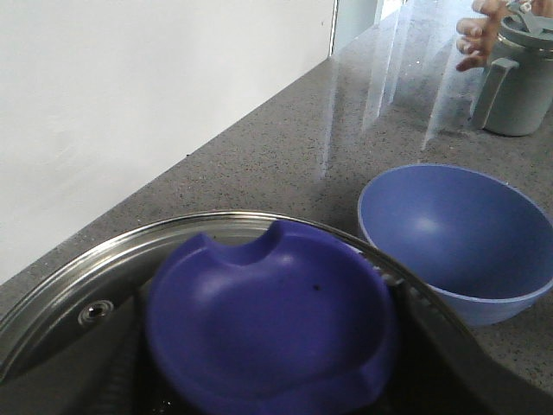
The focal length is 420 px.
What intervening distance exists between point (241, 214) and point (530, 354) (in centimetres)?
26.1

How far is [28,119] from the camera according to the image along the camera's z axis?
0.31m

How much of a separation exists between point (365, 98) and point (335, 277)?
55.0 centimetres

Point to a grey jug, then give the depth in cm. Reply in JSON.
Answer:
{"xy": [518, 86], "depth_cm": 50.7}

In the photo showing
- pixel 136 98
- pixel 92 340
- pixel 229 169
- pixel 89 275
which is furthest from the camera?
pixel 229 169

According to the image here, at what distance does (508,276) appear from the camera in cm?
33.0

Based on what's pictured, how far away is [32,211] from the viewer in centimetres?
34.0

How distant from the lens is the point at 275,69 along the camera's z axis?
0.60m

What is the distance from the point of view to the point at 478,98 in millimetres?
555

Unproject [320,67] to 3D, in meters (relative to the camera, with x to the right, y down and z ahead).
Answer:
(0.071, -0.200, 0.693)

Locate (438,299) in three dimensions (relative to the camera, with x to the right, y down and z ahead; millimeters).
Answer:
(59, 40, 158)

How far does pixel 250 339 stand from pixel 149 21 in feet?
1.16

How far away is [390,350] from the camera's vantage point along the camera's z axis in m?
0.09

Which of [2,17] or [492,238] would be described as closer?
[2,17]

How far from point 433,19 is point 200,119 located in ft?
2.08

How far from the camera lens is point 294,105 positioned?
0.59 meters

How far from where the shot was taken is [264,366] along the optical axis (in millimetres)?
89

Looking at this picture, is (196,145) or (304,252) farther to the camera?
(196,145)
